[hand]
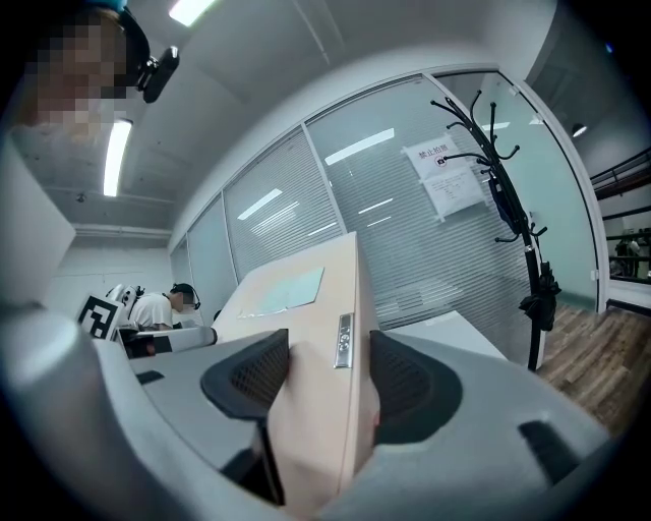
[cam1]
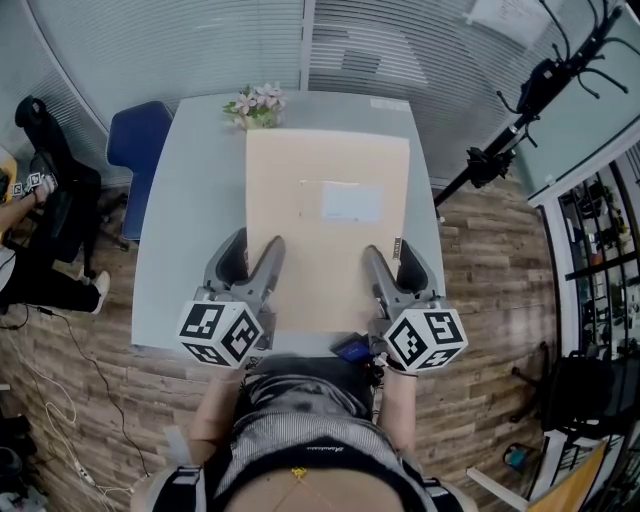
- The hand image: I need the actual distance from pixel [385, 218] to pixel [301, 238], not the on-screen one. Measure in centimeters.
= 54.3
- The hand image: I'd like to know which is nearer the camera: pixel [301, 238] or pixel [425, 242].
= pixel [425, 242]
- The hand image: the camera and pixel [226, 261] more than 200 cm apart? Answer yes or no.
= No
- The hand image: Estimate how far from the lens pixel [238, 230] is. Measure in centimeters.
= 128.2
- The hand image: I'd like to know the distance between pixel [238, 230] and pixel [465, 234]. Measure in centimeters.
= 167.3
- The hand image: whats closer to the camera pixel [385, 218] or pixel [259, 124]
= pixel [385, 218]
